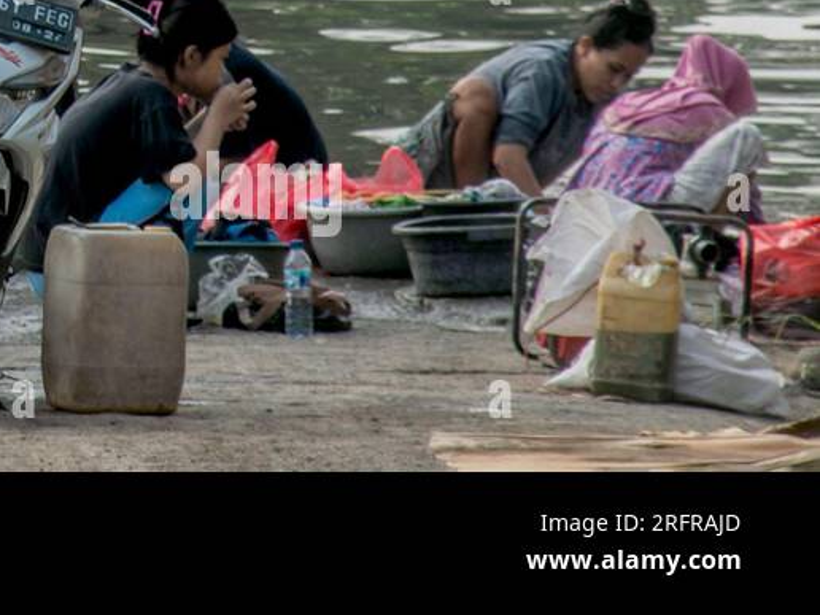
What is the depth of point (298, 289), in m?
16.38
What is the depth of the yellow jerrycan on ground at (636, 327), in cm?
1449.2
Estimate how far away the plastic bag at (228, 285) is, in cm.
1667.2
